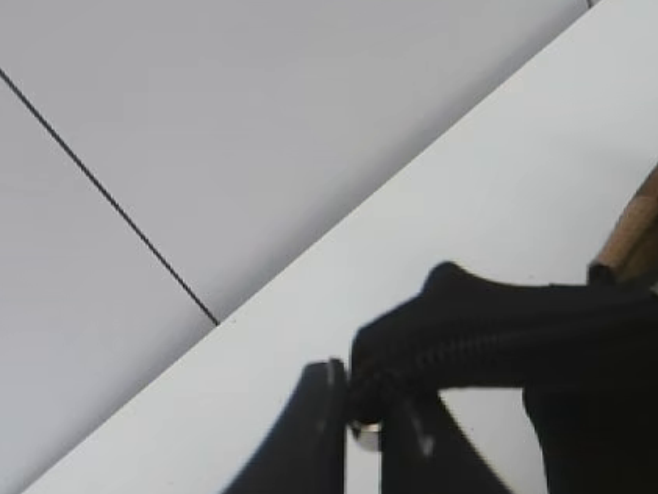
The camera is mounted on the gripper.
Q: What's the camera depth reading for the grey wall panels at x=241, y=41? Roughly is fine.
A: About 45 cm
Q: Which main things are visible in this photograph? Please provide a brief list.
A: Grey panels, a white surface, black gripper fingers, a dark object, and a partly visible brown item
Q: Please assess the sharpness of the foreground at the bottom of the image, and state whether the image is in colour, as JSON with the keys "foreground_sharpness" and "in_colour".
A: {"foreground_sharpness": "blurry", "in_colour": true}
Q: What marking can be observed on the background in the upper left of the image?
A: A thin, straight, dark line runs diagonally across it.
